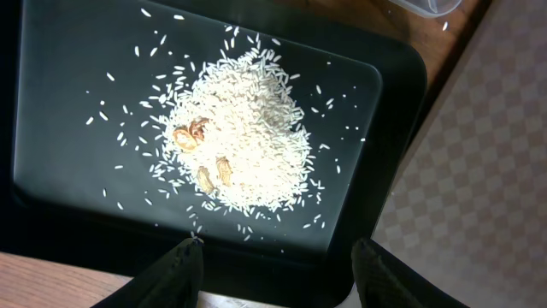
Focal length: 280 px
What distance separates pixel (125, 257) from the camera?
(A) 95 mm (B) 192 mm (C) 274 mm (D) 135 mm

B

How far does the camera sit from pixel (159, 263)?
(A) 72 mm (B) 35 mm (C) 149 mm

A

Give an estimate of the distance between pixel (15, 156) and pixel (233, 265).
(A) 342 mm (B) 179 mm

B

